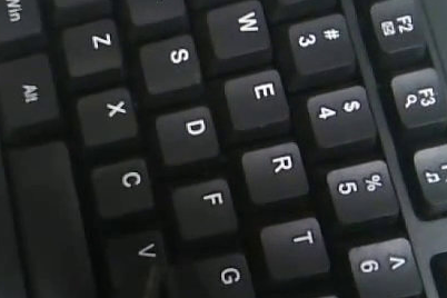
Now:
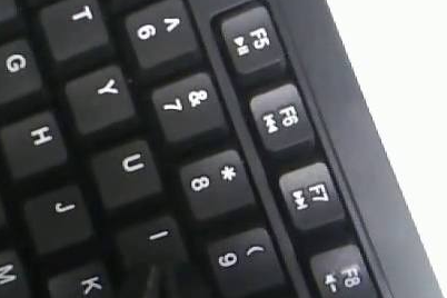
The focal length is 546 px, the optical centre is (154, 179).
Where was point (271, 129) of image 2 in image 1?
out of view
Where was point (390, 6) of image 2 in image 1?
out of view
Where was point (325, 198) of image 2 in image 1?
out of view
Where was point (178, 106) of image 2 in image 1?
out of view
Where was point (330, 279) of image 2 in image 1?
out of view
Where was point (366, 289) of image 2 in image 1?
out of view
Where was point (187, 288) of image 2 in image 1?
on the gripper
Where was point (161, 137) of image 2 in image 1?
out of view
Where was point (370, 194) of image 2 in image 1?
out of view
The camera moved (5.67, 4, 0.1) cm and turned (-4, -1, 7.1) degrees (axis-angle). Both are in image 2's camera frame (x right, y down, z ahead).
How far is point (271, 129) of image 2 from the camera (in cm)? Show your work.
Same point in image 1: out of view, so can't triangulate
Estimated depth ≈ 12.5 cm
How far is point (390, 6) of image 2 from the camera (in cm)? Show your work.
Same point in image 1: out of view, so can't triangulate
Estimated depth ≈ 14.4 cm
